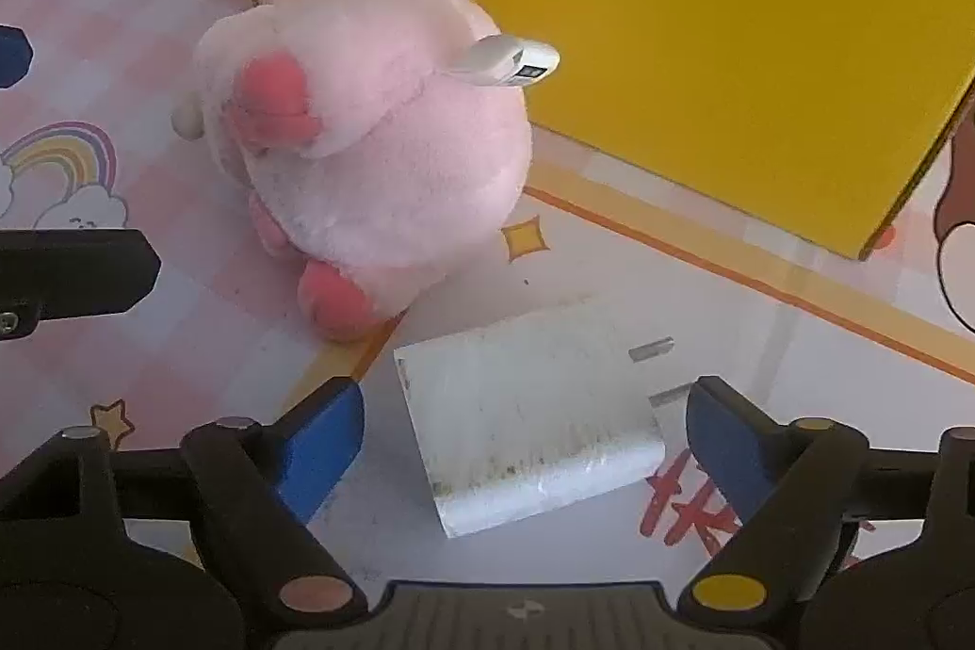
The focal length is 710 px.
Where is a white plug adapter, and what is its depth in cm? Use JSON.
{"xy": [536, 420], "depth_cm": 14.1}
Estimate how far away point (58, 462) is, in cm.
7.2
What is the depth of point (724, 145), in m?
0.192
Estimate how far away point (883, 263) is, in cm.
20.1
